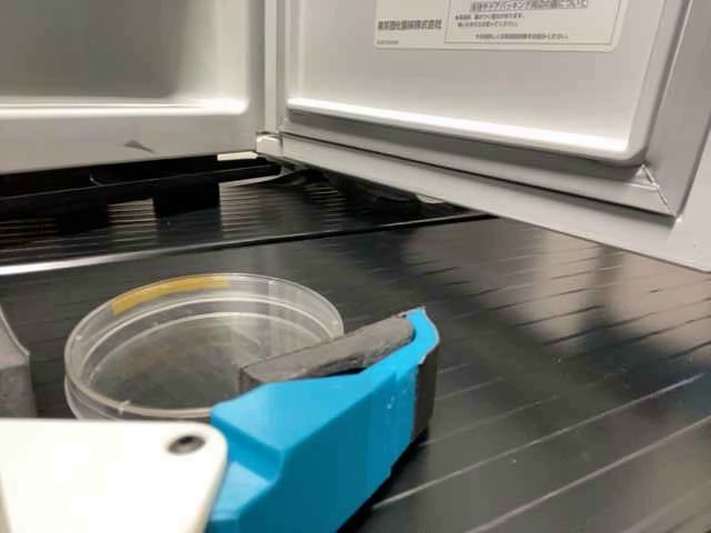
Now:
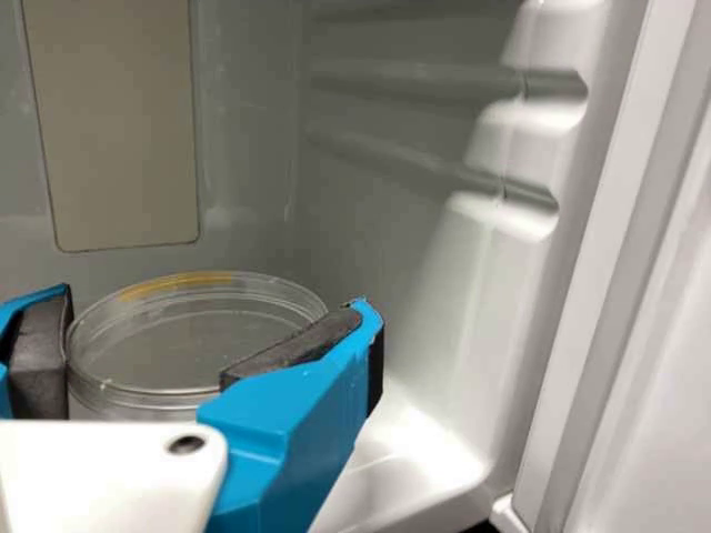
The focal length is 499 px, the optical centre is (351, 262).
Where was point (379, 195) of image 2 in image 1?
out of view
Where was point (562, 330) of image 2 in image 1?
out of view
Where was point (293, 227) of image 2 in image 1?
[79, 20]
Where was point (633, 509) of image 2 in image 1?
[315, 66]
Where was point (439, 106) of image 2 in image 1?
out of view
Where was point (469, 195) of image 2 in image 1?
out of view
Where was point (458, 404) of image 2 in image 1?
[223, 72]
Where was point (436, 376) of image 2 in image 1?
[207, 65]
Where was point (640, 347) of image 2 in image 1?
out of view
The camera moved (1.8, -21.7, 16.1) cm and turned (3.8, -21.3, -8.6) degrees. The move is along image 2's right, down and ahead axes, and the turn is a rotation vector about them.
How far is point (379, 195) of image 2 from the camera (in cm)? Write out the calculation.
Same point in image 1: out of view, so can't triangulate
Depth ≈ 34.5 cm
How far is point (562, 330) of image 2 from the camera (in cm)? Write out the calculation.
Same point in image 1: out of view, so can't triangulate
Depth ≈ 22.6 cm
